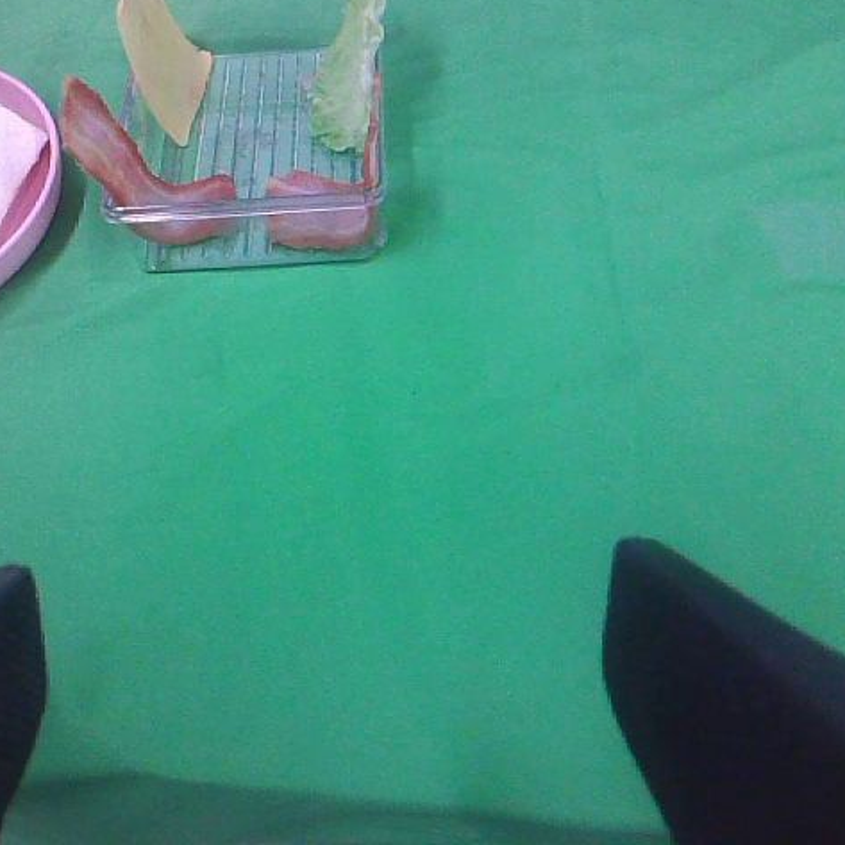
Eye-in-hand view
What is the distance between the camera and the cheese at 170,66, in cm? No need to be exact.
approx. 50 cm
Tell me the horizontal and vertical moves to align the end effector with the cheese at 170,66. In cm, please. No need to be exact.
7 cm left, 6 cm up
